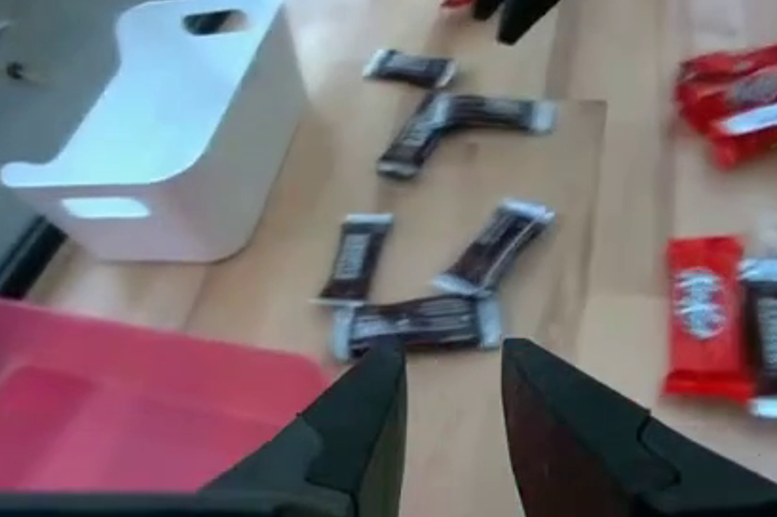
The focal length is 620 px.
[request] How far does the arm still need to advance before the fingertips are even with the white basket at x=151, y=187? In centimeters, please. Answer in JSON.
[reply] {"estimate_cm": 22.7}
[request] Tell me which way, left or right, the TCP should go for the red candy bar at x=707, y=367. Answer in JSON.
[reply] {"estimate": "right"}
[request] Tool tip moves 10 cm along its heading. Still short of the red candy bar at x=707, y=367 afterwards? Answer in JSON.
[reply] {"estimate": true}
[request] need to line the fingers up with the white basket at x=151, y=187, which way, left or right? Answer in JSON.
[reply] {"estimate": "left"}
